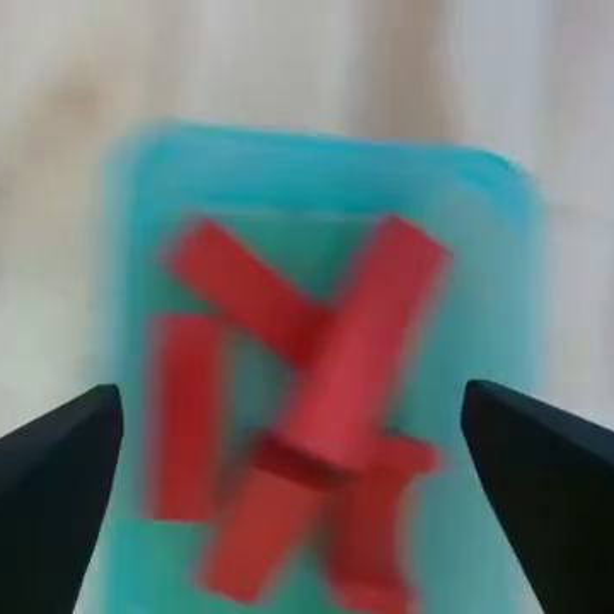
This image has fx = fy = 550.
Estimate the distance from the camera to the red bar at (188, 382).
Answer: around 19.6 cm
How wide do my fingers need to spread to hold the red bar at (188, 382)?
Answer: around 2.5 cm
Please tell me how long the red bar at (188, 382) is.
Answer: around 7.2 cm
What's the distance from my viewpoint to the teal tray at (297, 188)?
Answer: around 20.6 cm
